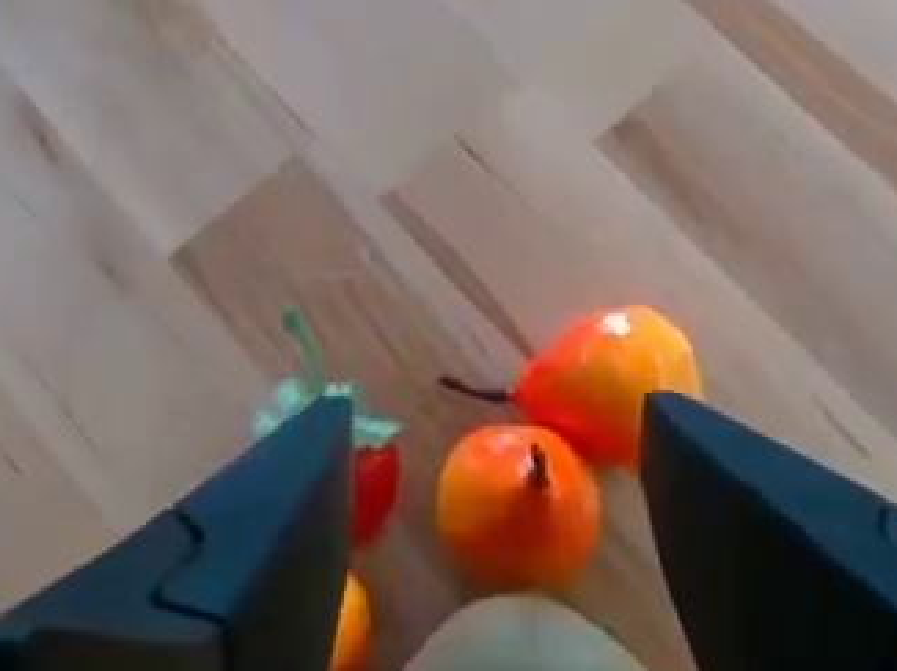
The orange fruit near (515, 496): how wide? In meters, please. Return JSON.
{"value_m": 0.03}
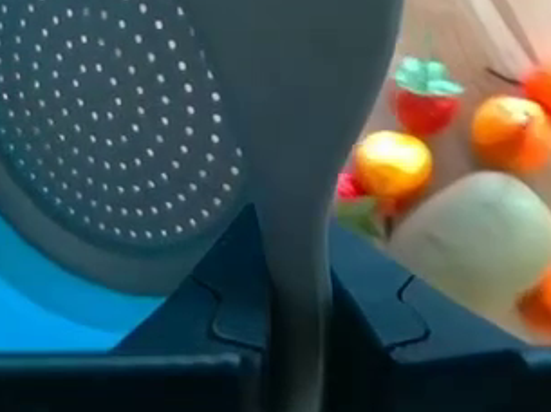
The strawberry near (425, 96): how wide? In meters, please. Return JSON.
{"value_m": 0.03}
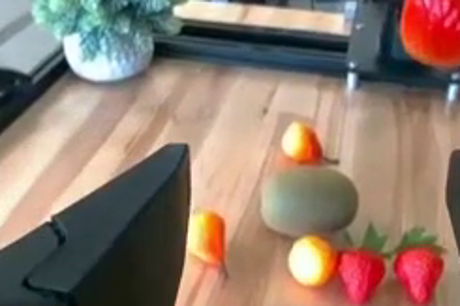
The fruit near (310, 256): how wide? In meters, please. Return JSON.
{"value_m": 0.03}
